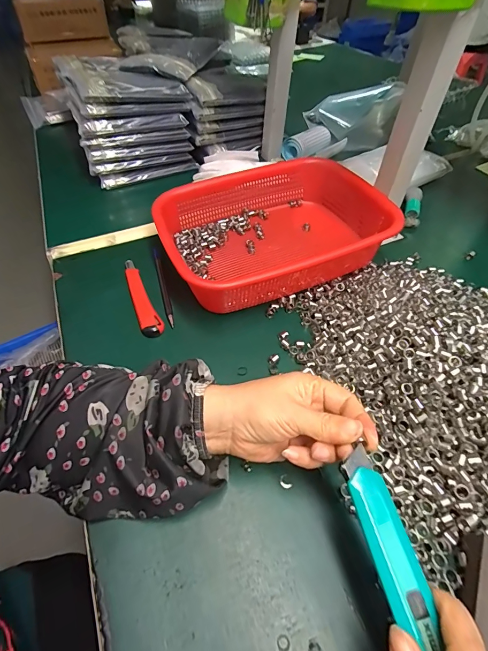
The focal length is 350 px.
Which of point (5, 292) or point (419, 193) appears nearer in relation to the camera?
point (419, 193)

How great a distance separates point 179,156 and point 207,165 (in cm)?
5.8

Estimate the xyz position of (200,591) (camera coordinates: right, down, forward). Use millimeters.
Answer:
(-33, 180, 270)

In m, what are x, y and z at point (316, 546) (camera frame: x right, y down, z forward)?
(0.050, 0.158, 0.290)

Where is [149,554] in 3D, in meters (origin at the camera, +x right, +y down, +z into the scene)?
(-0.073, 0.165, 0.281)

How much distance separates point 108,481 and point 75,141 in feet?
2.900

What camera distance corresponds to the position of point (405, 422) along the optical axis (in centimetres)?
34.0

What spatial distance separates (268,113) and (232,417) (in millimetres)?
607

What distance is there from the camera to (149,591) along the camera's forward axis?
26.8 cm

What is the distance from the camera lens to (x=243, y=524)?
0.971 ft

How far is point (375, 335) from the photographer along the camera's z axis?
377 mm

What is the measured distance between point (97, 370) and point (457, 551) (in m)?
0.306

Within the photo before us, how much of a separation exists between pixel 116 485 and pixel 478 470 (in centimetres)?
27.8

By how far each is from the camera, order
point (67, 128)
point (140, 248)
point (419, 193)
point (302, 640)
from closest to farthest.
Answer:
point (302, 640)
point (140, 248)
point (419, 193)
point (67, 128)

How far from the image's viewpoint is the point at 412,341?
362 millimetres

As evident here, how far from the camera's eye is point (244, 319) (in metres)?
0.422

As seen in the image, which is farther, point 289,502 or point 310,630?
point 289,502

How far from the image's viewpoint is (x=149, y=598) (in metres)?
0.265

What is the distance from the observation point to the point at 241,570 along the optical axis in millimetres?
279

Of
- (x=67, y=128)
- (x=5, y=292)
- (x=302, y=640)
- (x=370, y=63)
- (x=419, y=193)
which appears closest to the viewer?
(x=302, y=640)

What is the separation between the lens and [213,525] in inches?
11.57

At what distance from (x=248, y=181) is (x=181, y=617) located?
47.8cm

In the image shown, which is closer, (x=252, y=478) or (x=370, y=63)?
(x=252, y=478)
